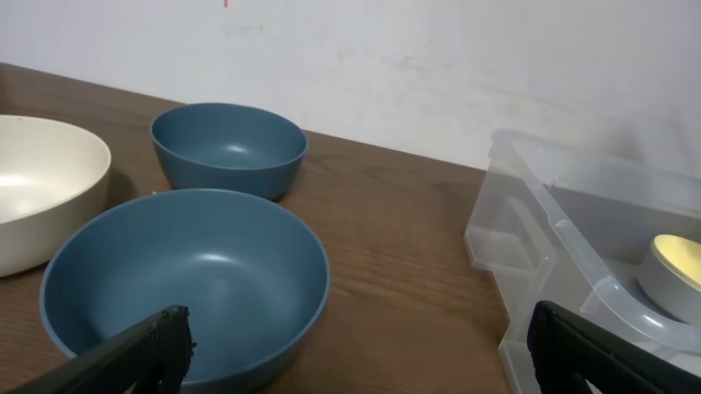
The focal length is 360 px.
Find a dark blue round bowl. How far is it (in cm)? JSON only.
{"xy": [187, 285], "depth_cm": 28.6}
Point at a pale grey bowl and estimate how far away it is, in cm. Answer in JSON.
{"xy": [657, 296], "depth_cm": 38.8}
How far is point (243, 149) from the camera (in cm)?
47.8
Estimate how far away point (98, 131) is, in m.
0.46
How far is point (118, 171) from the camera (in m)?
0.40
